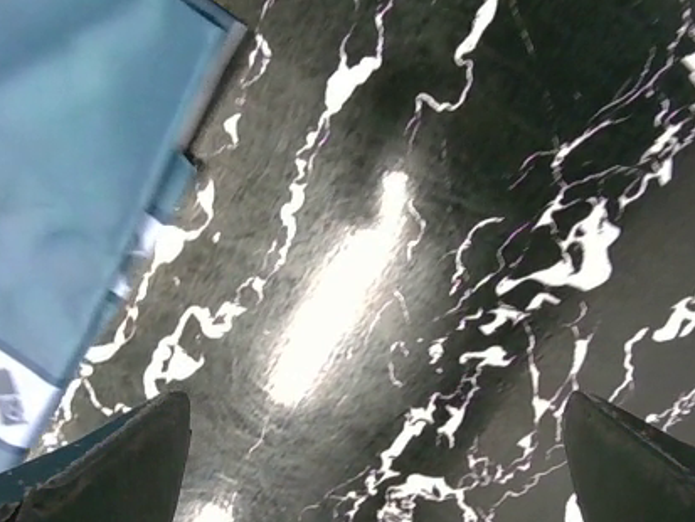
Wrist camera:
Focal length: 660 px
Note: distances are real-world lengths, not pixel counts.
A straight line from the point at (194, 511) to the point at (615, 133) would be 0.281 meters long.
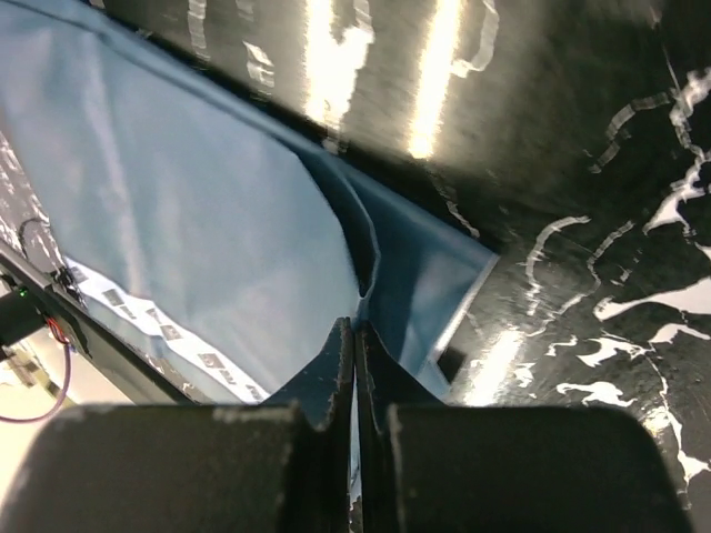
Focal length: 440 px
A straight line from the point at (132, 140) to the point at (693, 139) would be 0.239 meters long.
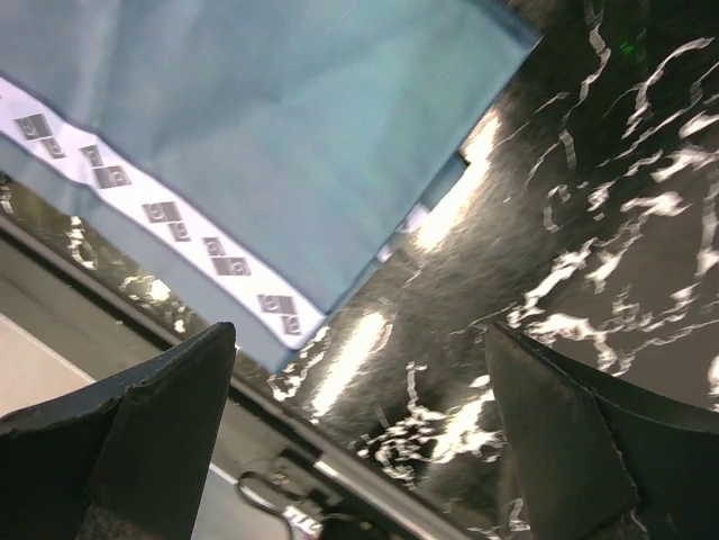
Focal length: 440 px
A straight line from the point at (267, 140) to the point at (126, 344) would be 0.283 meters long.
